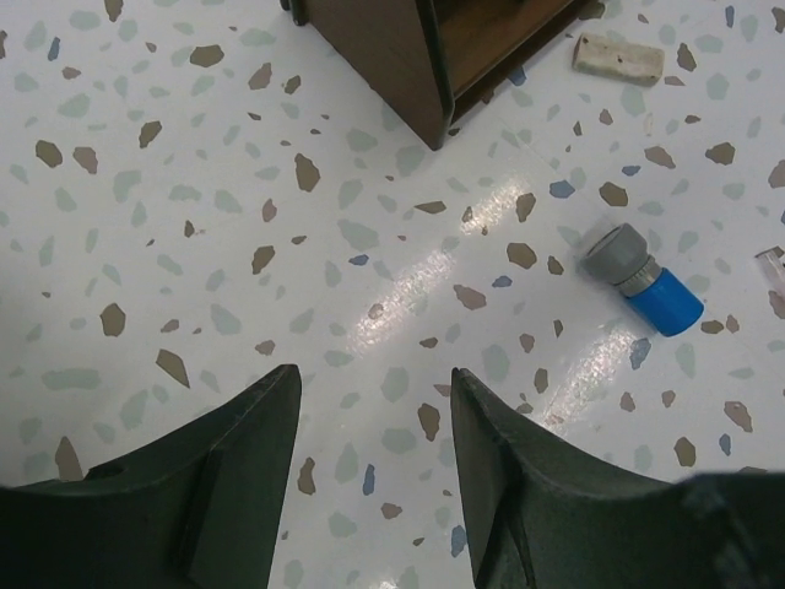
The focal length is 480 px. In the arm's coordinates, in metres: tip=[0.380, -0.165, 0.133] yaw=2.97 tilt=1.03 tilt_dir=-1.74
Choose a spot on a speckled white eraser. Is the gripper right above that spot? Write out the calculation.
Speckled white eraser: pixel (628, 61)
Where the gripper would land: (383, 382)
Error right in the picture ≈ 0.154 m
Error up in the picture ≈ 0.197 m
Picture right, in the arm's axes = (cos(yaw), sin(yaw)) = (cos(2.97), sin(2.97)) = (-0.985, 0.171)
Picture up, in the arm's axes = (-sin(yaw), cos(yaw)) = (-0.171, -0.985)
Move = error right × picture right + error up × picture up = 0.154 × (-0.985, 0.171) + 0.197 × (-0.171, -0.985) = (-0.185, -0.168) m
Target = tip + move = (0.380, -0.165) + (-0.185, -0.168) = (0.195, -0.333) m
Length of the move = √((-0.185)² + (-0.168)²) = 0.250 m
Lined up (within 0.02 m)? 0.250 ≥ 0.02, so no
